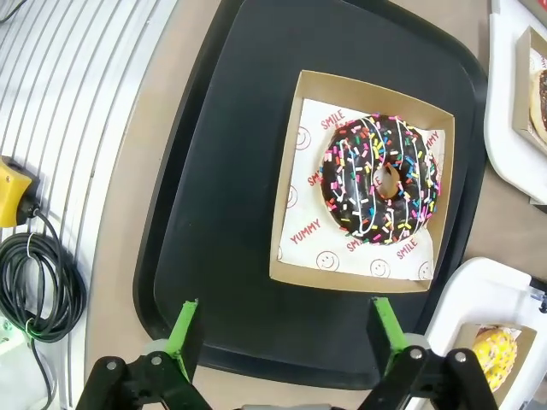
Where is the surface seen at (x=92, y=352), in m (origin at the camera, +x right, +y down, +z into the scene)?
(-0.167, 0.130, 0.229)

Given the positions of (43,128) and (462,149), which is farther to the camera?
(43,128)

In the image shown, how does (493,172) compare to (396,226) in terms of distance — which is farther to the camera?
(493,172)

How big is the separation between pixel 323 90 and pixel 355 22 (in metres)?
0.087

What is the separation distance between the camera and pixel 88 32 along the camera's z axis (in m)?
0.323

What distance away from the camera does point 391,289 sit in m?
0.227

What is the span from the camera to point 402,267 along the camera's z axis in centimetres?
23.4

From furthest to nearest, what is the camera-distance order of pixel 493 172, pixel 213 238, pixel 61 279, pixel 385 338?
pixel 61 279
pixel 493 172
pixel 213 238
pixel 385 338

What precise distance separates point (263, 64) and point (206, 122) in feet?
0.213

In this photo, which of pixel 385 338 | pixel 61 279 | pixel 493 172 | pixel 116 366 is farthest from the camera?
pixel 61 279

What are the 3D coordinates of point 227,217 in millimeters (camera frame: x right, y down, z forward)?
(-35, 5, 233)

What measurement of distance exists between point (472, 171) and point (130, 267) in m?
0.314

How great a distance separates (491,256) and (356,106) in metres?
0.216

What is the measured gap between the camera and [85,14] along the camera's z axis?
31.6 centimetres

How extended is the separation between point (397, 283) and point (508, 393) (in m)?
0.269

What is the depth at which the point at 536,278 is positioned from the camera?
9.63 inches

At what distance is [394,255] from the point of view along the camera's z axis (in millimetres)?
234

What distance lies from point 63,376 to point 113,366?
467 millimetres

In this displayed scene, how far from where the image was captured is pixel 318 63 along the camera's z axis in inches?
9.05

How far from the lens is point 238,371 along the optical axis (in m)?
0.236

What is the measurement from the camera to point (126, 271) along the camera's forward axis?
226 millimetres

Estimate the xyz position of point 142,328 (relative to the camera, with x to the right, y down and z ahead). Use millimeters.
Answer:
(-111, 99, 231)

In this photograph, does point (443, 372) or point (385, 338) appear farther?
point (385, 338)
